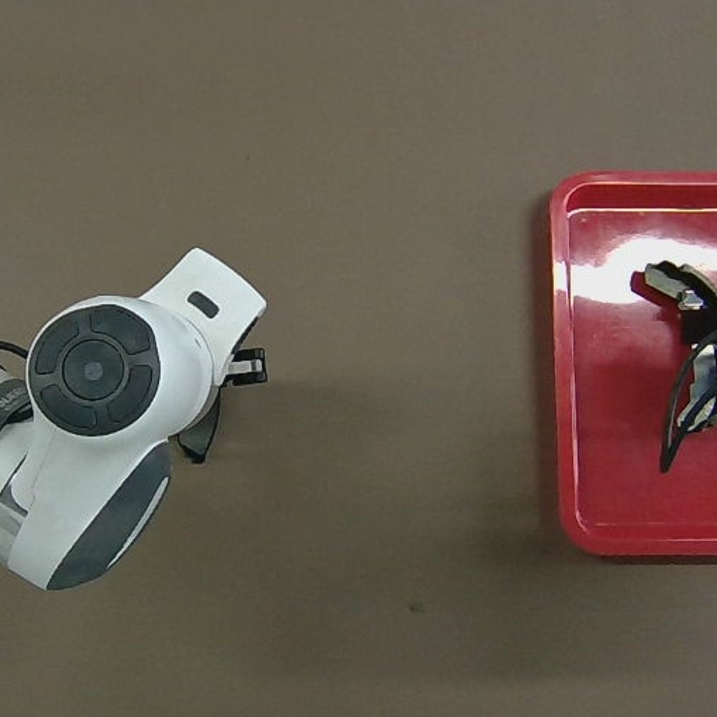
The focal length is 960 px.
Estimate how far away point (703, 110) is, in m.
0.88
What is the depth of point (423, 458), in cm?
84.7
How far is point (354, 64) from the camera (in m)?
0.89
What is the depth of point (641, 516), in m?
0.84
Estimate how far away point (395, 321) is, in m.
0.87
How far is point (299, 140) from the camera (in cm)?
88.2
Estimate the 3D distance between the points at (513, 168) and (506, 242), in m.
0.07
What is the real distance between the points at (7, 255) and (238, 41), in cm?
29.0
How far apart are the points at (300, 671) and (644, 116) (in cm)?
58.7
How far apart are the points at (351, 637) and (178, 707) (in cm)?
16.0
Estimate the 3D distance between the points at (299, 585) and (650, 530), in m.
0.30
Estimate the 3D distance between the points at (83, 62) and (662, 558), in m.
0.68
